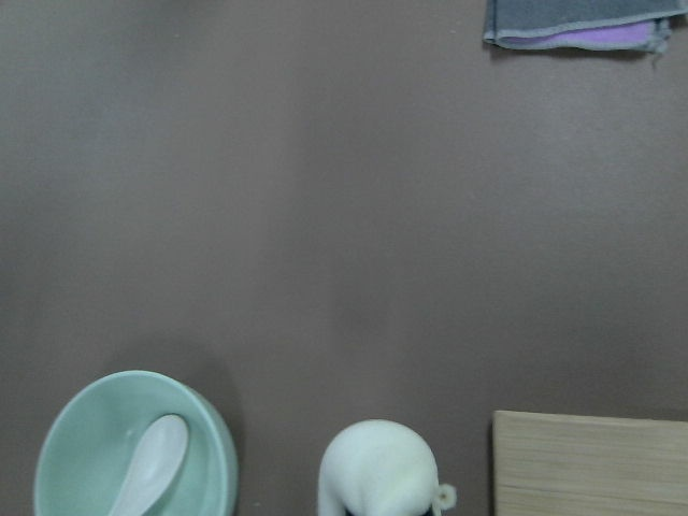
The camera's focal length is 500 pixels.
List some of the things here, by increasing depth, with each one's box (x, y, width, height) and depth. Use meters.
wooden board: [493, 412, 195, 104]; 0.284 m
light green bowl: [33, 371, 206, 145]; 0.343 m
white spoon: [109, 415, 79, 101]; 0.350 m
gray folded cloth: [484, 0, 204, 52]; 0.351 m

